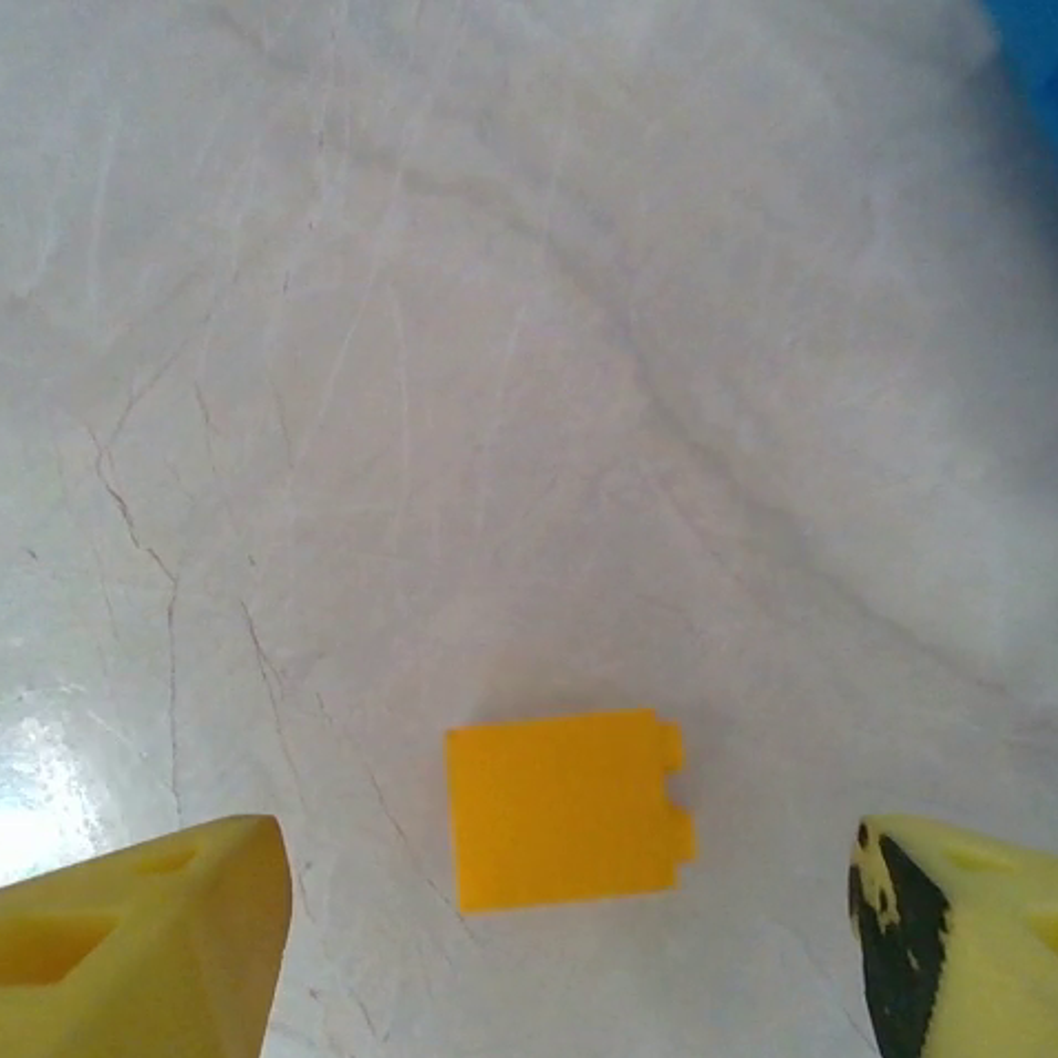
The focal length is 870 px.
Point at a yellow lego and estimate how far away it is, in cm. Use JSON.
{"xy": [563, 813], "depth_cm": 15.2}
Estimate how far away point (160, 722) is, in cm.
18.6
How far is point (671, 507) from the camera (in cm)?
19.7
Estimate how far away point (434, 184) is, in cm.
21.6
